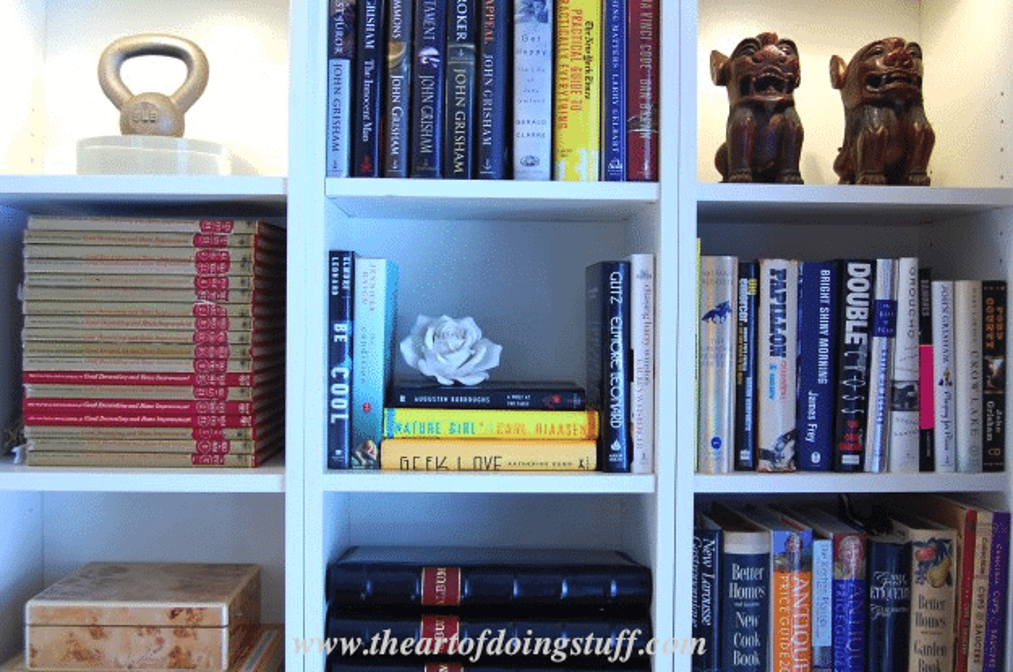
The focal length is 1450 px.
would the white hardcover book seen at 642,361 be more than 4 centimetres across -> Nope
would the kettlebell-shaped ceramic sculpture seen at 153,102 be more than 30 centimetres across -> Nope
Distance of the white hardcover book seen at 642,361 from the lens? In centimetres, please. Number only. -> 158.4
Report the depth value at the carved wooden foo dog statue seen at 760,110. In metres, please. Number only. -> 1.664
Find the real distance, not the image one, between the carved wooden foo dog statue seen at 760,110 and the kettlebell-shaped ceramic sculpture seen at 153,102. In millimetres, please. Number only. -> 693
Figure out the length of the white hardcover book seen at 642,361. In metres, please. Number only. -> 0.239
